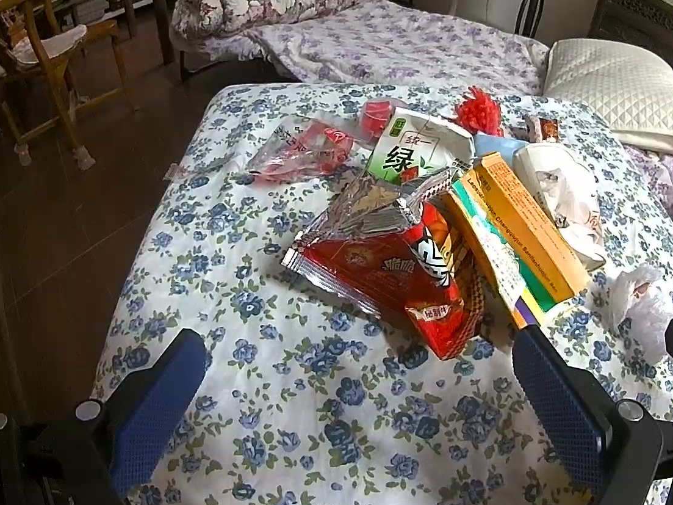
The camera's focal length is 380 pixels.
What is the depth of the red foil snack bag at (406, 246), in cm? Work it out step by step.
Actual span ≈ 9.1 cm
Opposite edges: (368, 313), (451, 169)
Span in the image = √((451 − 368)² + (313 − 169)²) = 166 px
Depth = focal length × actual span / span in the image = 380 × 9.1 / 166 = 20.8 cm
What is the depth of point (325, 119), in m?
0.357
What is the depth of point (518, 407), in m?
0.179
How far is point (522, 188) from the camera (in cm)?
22.2
